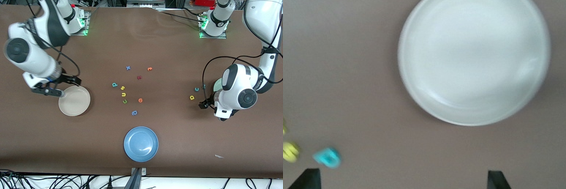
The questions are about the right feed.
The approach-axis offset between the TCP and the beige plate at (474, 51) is 240 millimeters.
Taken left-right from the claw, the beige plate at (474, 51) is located 81 millimeters right.
